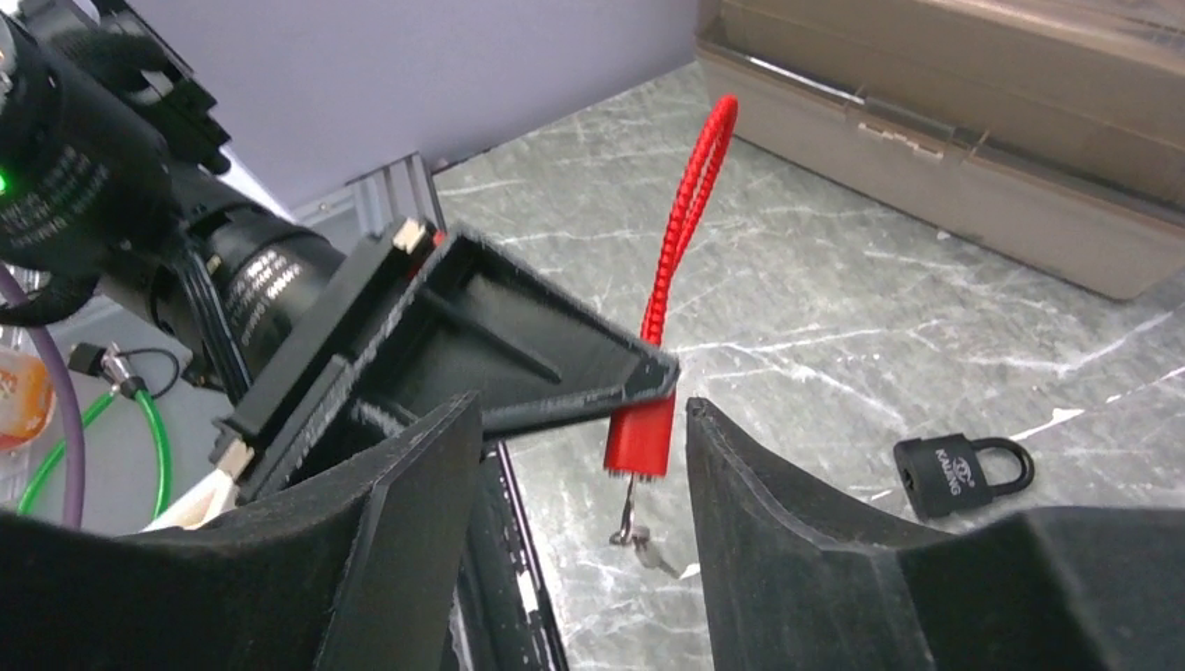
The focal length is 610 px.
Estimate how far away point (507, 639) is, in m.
0.468
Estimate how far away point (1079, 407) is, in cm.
45.4
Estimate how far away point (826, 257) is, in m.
0.554
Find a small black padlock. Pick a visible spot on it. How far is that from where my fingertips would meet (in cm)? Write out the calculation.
Where the fingertips would meet: at (579, 409), depth: about 14.9 cm
Small black padlock: at (948, 488), depth: about 42.6 cm
Forward = object depth - fingertip depth = 42.6 - 14.9 = 27.7 cm
Right of the fingertips: about 25.0 cm
Down from the fingertips: about 9.1 cm
Distance = sqrt(forward^2 + right^2 + down^2) = sqrt(27.7^2 + 25.0^2 + 9.1^2) = 38.4 cm
